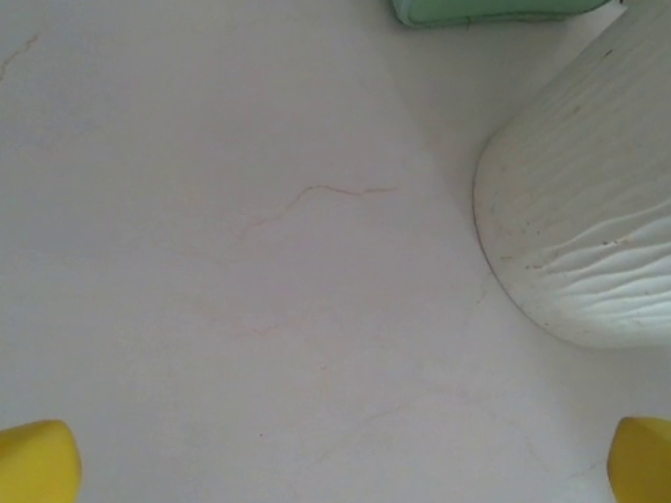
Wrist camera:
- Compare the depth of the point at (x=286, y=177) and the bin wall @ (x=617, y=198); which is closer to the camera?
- That would be the bin wall @ (x=617, y=198).
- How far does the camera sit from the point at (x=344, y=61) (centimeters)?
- About 43.3cm from the camera.
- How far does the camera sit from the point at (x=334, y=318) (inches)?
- About 14.4in from the camera.
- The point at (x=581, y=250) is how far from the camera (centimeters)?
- 33.4cm, roughly.
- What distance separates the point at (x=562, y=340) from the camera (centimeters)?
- I'd say 42.8cm.
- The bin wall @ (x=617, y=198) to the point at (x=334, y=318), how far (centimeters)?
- The distance is about 18.9cm.
